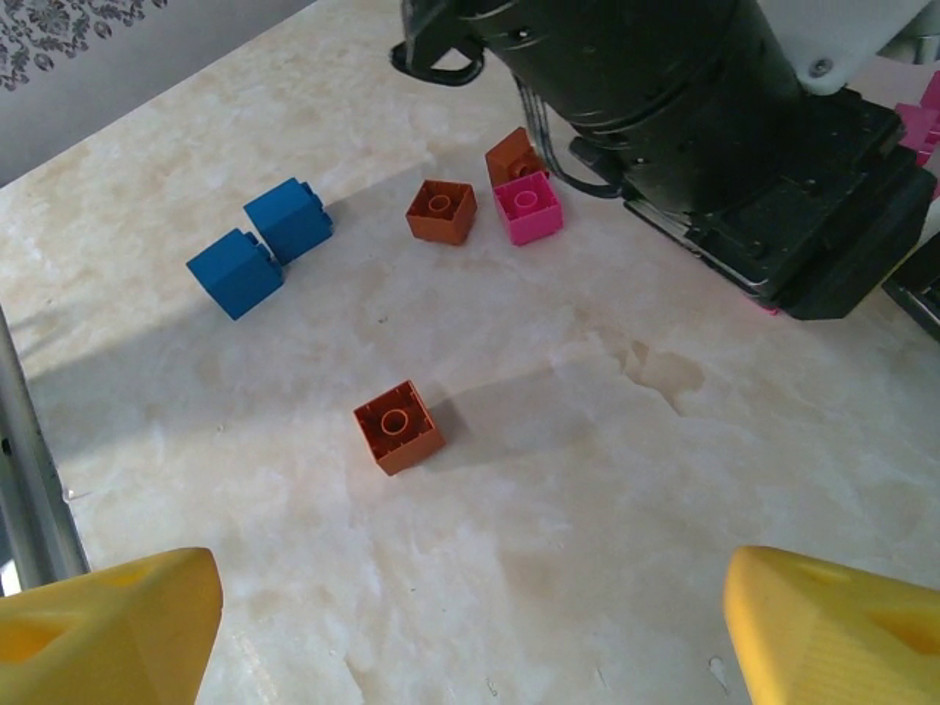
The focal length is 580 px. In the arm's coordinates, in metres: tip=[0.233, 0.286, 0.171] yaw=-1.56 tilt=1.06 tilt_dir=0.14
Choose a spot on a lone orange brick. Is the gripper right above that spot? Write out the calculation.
Lone orange brick: pixel (397, 426)
Spot straight below the gripper: (559, 677)
Offset right in the image ~ -0.068 m
Offset up in the image ~ 0.108 m
Image right, in the arm's axes = (cos(yaw), sin(yaw)) = (cos(-1.56), sin(-1.56)) = (0.011, -1.000)
Image up, in the arm's axes = (-sin(yaw), cos(yaw)) = (1.000, 0.011)
Move = offset right * image right + offset up * image up = -0.068 * (0.011, -1.000) + 0.108 * (1.000, 0.011) = (0.107, 0.069) m
New position = tip + move = (0.233, 0.286) + (0.107, 0.069) = (0.340, 0.355) m
Length of the move = sqrt(0.107**2 + 0.069**2) = 0.127 m
Lined up (within 0.02 m)? 0.127 >= 0.02, so no
